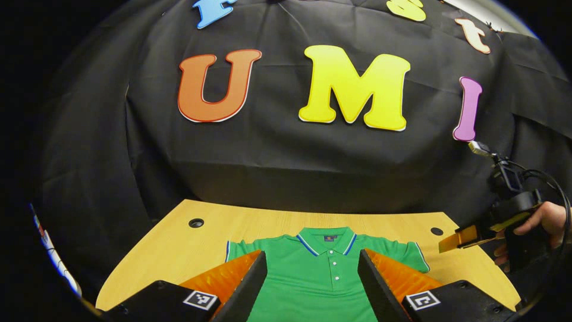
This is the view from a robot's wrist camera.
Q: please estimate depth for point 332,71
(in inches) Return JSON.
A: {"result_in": 19.9}
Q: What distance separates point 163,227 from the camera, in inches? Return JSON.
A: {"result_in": 19.0}
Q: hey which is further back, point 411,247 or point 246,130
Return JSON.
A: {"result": "point 246,130"}
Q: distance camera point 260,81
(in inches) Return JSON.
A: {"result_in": 21.7}
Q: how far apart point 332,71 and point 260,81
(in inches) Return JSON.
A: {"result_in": 8.7}
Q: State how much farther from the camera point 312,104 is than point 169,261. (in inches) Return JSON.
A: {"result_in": 7.8}
